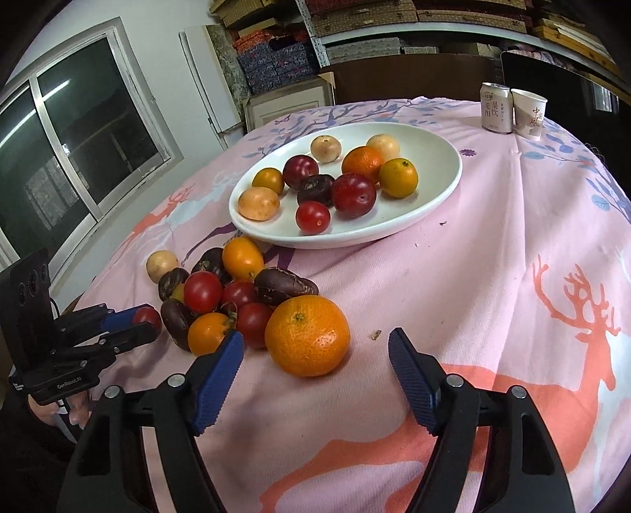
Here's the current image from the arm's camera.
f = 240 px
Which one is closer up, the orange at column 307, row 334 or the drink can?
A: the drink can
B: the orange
B
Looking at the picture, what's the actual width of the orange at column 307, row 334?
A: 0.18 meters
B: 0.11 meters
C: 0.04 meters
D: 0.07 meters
C
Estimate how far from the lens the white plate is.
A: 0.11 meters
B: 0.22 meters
B
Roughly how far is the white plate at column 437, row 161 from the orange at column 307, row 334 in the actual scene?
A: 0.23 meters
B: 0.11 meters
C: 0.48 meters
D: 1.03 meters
A
